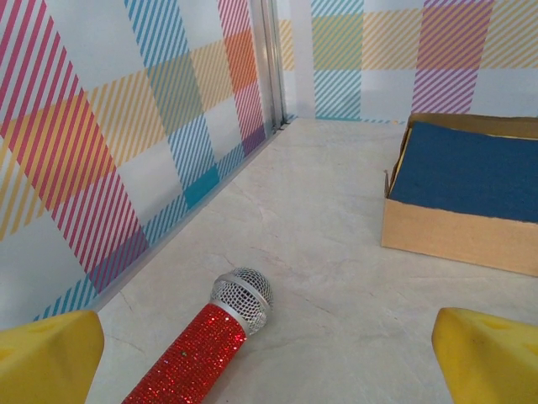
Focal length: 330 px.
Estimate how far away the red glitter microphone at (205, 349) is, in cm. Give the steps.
True size ≈ 3.8 cm
Edges: (182, 331), (226, 365)
Size in the image = √((226 − 182)² + (365 − 331)²) = 56 px
Distance from the camera = focal length × true size ÷ size in the image = 330 × 3.8 ÷ 56 = 22.4 cm
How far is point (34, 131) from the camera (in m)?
0.294
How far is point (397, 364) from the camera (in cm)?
22.7
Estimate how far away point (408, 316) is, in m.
0.257
